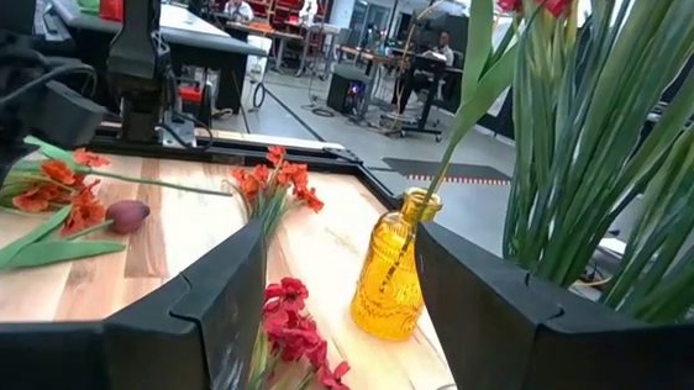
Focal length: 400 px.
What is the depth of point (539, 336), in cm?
6.0
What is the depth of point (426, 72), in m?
4.68
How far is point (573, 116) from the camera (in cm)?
12.2
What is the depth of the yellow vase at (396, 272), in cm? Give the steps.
True span ≈ 13.4 cm
Edge pixels: (378, 336), (421, 189)
Span in pixels = √((421 − 378)² + (336 − 189)²) = 153 px
Depth = focal length × true span / span in pixels = 400 × 13.4 / 153 = 35.0 cm
